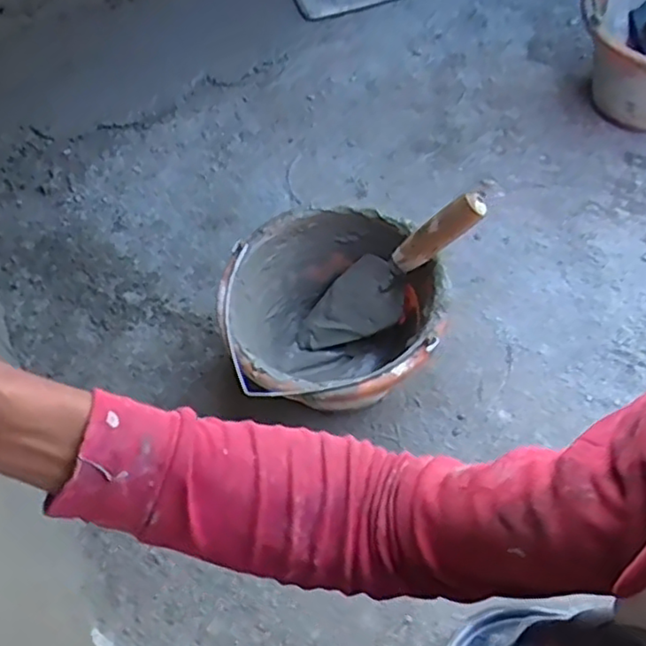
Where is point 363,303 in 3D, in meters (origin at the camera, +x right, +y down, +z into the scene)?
(0.050, -0.023, 0.826)

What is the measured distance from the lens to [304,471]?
1.231 ft

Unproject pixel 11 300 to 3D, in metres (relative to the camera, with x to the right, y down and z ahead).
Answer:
(-0.444, -0.032, 0.956)

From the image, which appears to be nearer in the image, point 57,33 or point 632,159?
point 632,159

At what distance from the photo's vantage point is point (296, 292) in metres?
0.875

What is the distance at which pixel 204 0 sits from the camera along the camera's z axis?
1.251 metres

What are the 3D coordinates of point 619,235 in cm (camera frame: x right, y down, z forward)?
(41.3, -12.2, 93.5)

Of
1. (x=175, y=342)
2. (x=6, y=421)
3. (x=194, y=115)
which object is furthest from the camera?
(x=194, y=115)

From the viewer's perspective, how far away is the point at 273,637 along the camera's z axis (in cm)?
69.8

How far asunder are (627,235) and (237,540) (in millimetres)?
772

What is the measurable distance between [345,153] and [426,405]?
443mm

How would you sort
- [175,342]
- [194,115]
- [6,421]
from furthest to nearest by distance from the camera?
[194,115] > [175,342] > [6,421]

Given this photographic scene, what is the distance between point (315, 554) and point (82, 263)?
73.4 cm

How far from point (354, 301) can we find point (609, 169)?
1.533 feet

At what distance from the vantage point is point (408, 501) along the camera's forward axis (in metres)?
0.367

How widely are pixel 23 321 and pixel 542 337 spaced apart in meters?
0.708

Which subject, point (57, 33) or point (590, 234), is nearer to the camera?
point (590, 234)

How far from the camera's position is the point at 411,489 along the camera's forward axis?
37.1 cm

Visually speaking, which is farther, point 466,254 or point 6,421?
point 466,254

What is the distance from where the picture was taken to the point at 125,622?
710mm

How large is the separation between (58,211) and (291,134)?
15.20 inches

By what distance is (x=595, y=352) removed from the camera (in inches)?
33.13

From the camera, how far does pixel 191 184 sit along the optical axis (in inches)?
41.56
